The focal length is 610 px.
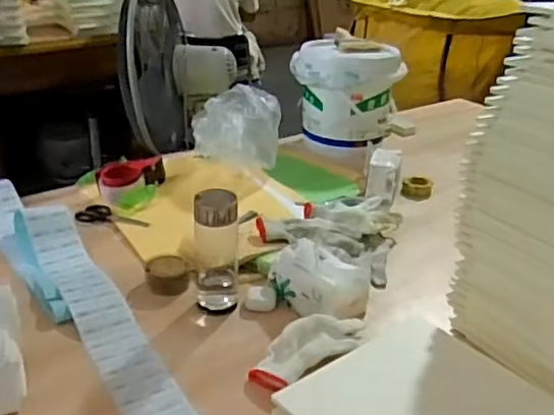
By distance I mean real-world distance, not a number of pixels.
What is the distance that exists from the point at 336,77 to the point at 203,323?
730mm

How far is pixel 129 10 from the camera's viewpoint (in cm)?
130.7

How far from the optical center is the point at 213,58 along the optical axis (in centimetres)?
147.8

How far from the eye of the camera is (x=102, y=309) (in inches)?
35.76

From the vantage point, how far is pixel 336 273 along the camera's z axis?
0.924 meters

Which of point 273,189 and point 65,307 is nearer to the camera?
point 65,307

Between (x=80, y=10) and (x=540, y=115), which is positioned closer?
(x=540, y=115)

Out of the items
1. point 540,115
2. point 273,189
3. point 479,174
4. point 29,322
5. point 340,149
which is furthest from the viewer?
point 340,149

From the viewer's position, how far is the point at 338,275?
0.923 metres

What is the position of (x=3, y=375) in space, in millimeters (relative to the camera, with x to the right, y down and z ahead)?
(-323, 199, 725)

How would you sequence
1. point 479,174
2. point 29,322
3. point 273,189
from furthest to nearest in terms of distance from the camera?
point 273,189
point 29,322
point 479,174

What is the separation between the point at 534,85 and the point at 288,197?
59.9 cm

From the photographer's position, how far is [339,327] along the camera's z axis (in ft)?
2.786

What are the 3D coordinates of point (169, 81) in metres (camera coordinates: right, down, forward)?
(-0.265, -0.310, 1.503)

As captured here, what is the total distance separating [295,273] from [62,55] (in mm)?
2042

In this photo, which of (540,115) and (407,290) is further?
(407,290)

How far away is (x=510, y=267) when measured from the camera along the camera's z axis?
0.800 meters

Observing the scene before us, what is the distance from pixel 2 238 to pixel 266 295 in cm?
50.6

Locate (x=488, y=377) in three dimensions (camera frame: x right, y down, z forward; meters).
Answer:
(0.258, 0.208, 0.739)

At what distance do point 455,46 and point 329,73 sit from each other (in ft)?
3.855

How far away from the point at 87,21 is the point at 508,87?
2216 millimetres

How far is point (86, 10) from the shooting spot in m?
2.585

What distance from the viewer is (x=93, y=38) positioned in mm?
2576
